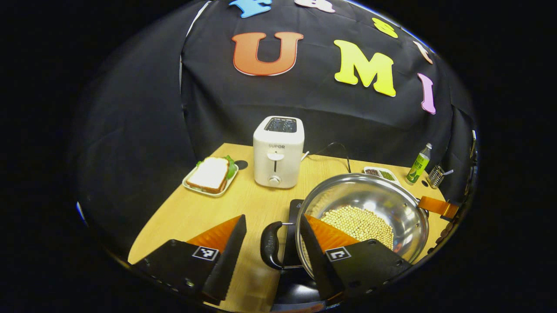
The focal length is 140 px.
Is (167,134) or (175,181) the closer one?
(167,134)

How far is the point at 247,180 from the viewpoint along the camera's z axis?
37.8 cm

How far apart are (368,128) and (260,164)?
0.537 m

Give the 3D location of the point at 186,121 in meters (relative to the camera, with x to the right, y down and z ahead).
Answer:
(-0.406, -0.192, 0.510)

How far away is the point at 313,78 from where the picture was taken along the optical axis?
1.496ft

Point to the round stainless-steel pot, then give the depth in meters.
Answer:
[383, 204], 0.196 meters

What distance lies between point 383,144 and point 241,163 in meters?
0.667

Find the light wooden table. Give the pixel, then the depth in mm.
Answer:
(191,213), 249 mm

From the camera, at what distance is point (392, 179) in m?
0.382

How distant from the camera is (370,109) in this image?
0.488 meters

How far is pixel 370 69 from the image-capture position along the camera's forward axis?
38.1 centimetres

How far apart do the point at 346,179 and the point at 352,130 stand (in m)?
0.447

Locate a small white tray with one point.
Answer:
[218,194]

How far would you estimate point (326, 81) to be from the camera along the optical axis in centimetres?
45.7

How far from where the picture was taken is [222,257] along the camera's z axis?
0.214 ft

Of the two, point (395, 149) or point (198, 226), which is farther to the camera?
point (395, 149)

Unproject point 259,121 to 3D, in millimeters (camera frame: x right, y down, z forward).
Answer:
(-74, -178, 560)

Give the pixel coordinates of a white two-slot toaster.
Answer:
(277, 157)

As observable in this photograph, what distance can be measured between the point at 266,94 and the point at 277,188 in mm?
409

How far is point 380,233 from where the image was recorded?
0.153 m

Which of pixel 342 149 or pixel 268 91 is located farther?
pixel 342 149

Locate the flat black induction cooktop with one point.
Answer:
[294,209]
